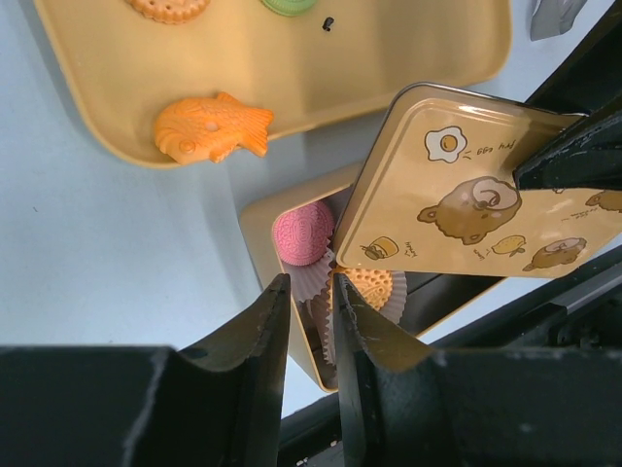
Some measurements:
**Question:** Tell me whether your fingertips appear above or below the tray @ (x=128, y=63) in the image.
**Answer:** In the image, the fingertips are below the tray @ (x=128, y=63).

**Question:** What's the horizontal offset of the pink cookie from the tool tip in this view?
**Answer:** Should be 0.4 cm to the left.

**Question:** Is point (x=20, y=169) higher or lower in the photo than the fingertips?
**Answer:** Point (x=20, y=169) is higher in the photo.

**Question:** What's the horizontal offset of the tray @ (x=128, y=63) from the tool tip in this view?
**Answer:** Should be 9.0 cm to the left.

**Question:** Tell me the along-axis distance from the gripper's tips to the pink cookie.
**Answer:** 6.5 cm ahead.

